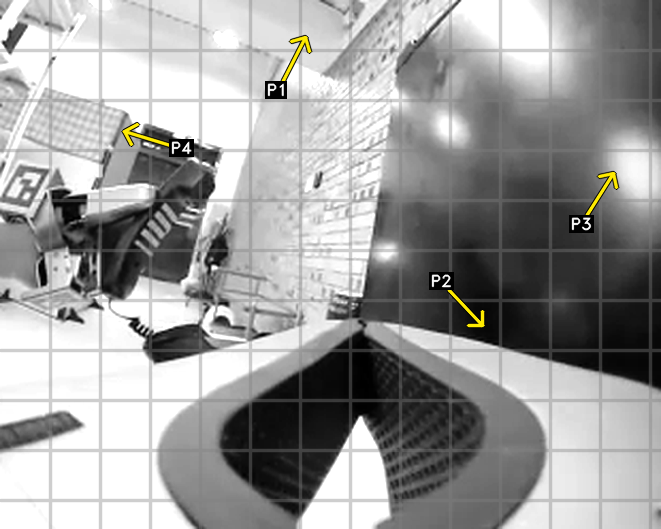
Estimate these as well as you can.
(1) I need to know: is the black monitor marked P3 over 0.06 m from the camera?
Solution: yep
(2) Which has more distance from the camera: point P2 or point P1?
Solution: point P1
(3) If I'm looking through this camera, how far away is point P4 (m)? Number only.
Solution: 2.429
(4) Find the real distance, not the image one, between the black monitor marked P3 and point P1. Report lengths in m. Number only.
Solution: 2.451
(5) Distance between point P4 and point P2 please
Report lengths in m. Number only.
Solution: 3.129
